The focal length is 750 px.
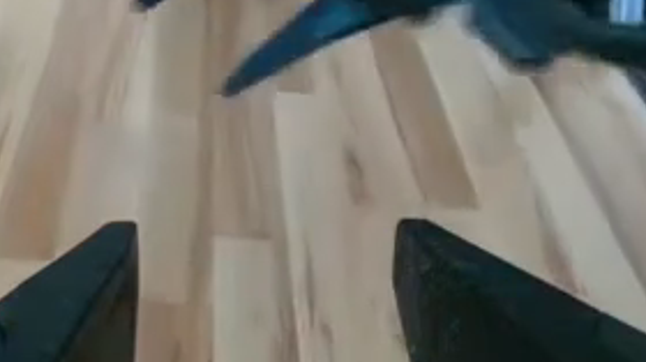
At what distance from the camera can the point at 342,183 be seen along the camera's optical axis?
499 millimetres

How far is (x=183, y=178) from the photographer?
0.464 m

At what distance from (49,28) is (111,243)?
1.626 ft

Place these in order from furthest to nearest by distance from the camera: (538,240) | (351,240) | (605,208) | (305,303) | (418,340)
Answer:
(605,208) > (538,240) > (351,240) > (305,303) > (418,340)

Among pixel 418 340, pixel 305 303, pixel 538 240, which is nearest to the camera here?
pixel 418 340

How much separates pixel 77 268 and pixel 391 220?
1.333ft

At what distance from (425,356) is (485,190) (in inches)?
17.36

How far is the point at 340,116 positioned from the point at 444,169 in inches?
3.20

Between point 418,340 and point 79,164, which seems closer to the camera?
point 418,340

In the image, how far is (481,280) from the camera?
8.9 centimetres

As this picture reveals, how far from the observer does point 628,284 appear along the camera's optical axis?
1.642ft

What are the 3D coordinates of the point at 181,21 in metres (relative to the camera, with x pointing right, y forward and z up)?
(-0.115, 0.586, 0.128)

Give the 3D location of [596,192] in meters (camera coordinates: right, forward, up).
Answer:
(0.188, 0.559, -0.007)

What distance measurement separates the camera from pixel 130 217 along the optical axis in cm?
42.9

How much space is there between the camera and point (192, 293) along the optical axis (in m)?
0.404

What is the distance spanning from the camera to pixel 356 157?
522 mm

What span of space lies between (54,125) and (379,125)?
23.1cm

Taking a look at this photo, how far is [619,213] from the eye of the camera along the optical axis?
21.66 inches

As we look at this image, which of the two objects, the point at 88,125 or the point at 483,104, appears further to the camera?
the point at 483,104

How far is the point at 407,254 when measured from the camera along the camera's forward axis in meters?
0.105

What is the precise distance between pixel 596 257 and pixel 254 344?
24.1 cm

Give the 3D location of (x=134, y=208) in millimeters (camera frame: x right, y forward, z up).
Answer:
(-112, 436, -17)

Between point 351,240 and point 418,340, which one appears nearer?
point 418,340
